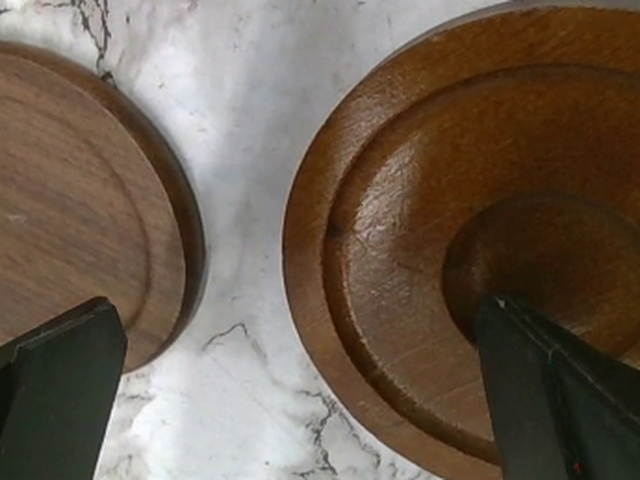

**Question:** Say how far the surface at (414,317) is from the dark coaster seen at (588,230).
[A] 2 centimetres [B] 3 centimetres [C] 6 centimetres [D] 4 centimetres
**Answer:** D

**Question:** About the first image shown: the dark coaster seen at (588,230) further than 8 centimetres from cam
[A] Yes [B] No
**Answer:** A

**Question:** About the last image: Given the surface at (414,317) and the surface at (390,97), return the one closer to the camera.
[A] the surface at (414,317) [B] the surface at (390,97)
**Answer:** B

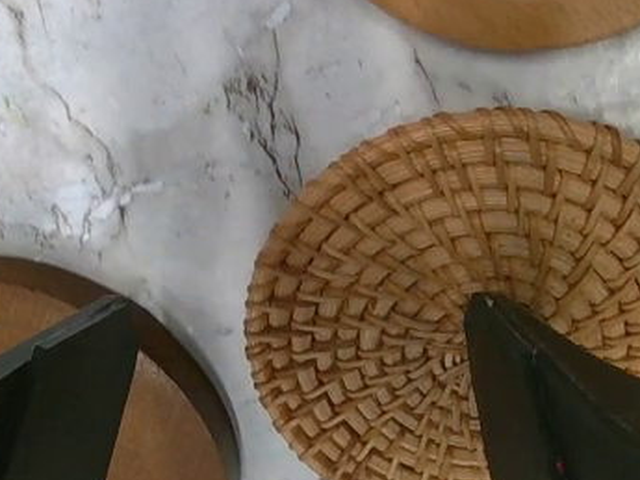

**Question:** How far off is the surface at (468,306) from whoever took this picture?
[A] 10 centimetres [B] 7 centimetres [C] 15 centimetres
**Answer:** C

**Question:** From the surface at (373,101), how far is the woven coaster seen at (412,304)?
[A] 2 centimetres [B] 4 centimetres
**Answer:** B

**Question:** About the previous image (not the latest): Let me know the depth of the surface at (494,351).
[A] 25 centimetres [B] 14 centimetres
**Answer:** B

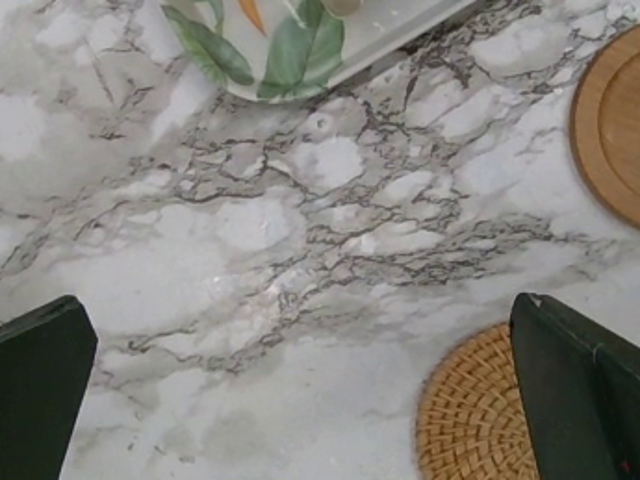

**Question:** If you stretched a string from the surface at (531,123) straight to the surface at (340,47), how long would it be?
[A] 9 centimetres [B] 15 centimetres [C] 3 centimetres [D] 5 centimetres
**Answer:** A

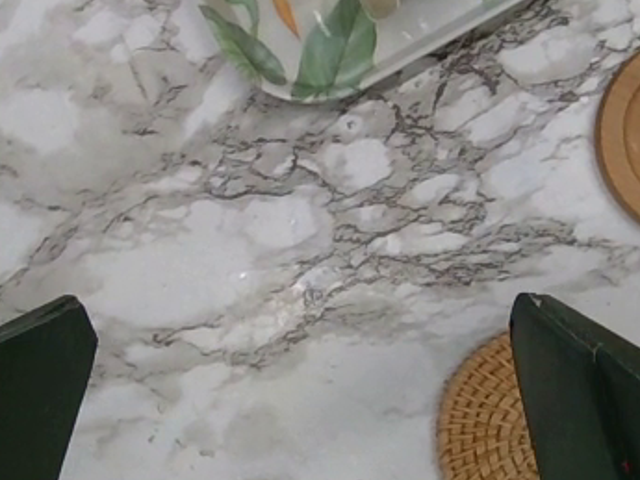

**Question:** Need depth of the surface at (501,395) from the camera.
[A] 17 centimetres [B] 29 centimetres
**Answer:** B

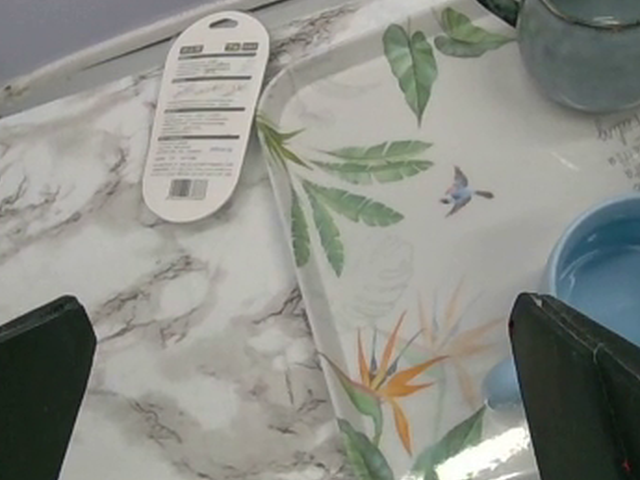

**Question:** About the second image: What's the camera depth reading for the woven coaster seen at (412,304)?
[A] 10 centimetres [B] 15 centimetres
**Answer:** B

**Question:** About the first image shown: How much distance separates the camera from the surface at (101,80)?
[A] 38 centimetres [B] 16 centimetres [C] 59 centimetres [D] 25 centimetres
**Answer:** B

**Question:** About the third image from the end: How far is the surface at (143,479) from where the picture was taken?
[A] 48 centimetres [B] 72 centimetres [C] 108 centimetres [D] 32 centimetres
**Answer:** D

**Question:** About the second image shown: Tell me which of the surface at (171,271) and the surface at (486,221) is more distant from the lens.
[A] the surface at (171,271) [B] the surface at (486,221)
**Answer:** A

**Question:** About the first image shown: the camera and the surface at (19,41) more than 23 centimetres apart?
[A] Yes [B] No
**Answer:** B

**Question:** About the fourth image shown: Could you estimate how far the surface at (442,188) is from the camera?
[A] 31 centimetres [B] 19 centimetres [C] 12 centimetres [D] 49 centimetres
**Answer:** A

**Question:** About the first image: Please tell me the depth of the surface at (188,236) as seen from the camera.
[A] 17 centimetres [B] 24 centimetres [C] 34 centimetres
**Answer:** A

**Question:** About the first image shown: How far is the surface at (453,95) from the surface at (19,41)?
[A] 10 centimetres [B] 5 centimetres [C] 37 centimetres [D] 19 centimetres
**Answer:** A

